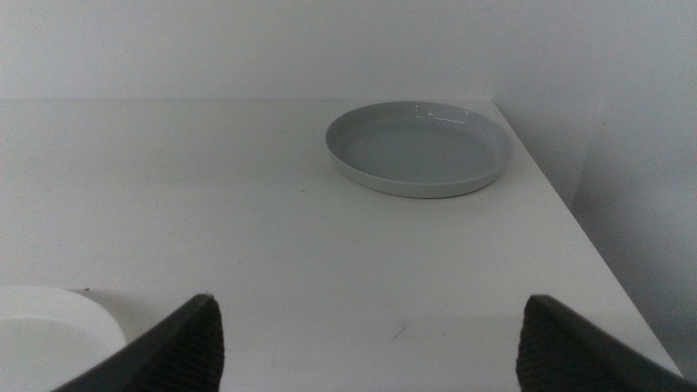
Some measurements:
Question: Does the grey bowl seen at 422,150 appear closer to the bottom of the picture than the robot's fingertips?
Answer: No.

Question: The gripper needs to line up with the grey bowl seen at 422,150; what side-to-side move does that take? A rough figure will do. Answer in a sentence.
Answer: Seen from the wrist camera, the grey bowl seen at 422,150 is offset from the fingertips by 7 centimeters right.

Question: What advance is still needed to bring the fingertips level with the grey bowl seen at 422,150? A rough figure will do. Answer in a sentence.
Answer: The fingertips would draw level with the grey bowl seen at 422,150 after a forward move of 40 centimeters.

